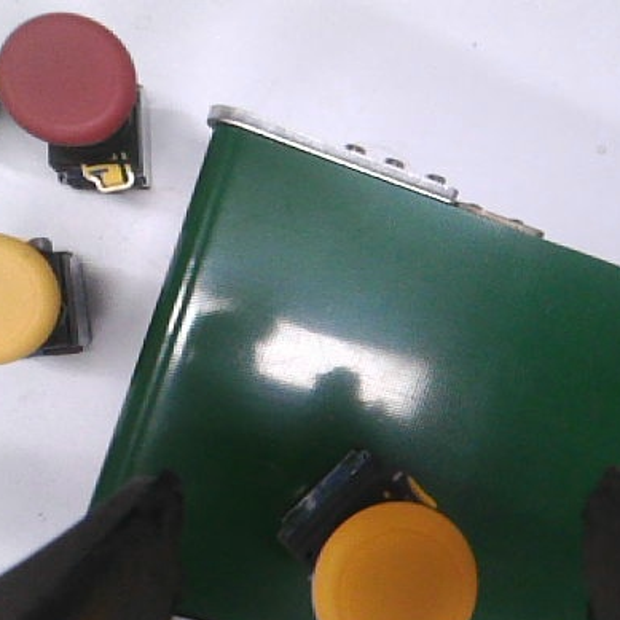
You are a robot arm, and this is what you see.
### Identify whether the red button is left or right of the gripper in the image.
Left

### Find the depth of the red button.
8.9 inches

